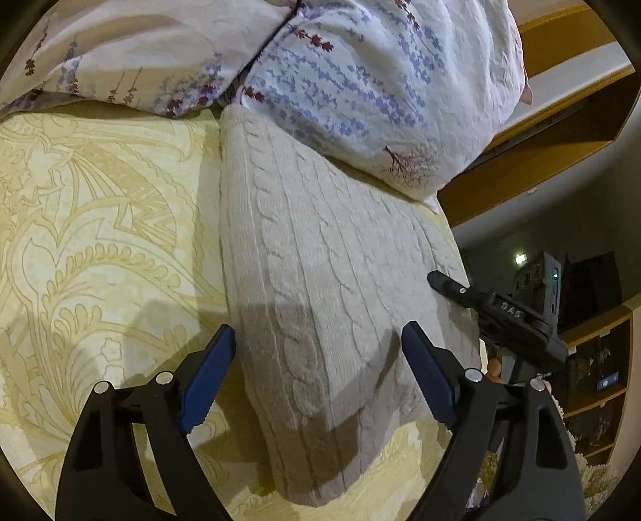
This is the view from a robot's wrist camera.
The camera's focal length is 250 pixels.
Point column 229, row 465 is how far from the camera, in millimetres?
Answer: Roughly 91 millimetres.
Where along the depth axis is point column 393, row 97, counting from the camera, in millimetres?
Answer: Close to 184 millimetres.
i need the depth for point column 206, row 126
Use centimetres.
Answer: It's roughly 16.7 centimetres from the lens.
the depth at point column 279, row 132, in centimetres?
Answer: Around 16.6 centimetres.
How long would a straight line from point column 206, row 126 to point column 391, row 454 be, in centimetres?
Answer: My estimate is 33.0 centimetres.
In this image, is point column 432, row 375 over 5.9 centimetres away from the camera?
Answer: yes
